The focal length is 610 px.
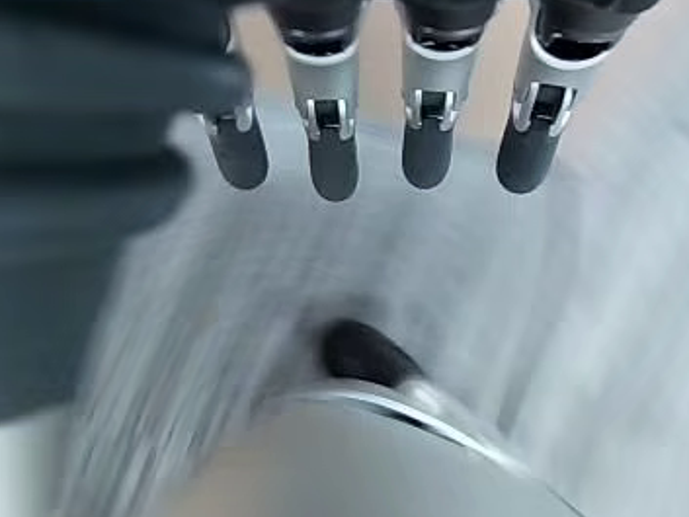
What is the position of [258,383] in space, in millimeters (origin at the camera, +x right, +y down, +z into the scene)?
(-88, 127, 612)

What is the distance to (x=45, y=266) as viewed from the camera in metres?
0.098

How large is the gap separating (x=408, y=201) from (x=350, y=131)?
0.477 metres

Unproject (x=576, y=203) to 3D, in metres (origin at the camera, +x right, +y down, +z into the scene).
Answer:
(0.233, -0.053, 0.644)

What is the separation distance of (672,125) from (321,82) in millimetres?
612

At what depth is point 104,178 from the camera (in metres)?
0.087

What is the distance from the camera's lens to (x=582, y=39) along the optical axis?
114mm

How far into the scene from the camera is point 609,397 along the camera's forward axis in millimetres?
612

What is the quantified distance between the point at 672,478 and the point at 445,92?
584mm

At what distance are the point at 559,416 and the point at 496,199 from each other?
0.226 metres

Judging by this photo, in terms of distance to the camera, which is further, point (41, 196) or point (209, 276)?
point (209, 276)

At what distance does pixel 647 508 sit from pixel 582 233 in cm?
27.7

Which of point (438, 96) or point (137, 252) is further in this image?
point (137, 252)

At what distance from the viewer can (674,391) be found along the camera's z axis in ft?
2.012

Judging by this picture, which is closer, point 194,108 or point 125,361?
point 194,108

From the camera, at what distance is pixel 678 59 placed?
665mm

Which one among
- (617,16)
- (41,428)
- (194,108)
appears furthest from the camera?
(41,428)

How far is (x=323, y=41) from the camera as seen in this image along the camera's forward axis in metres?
0.136

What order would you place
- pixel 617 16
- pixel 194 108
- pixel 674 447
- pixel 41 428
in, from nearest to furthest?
pixel 194 108 → pixel 617 16 → pixel 41 428 → pixel 674 447

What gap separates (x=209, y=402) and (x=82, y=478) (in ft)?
0.492

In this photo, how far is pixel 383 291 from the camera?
0.629 meters

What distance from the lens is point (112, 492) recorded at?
0.592 metres

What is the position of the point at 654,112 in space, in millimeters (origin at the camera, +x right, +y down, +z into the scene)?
(311, -145, 657)
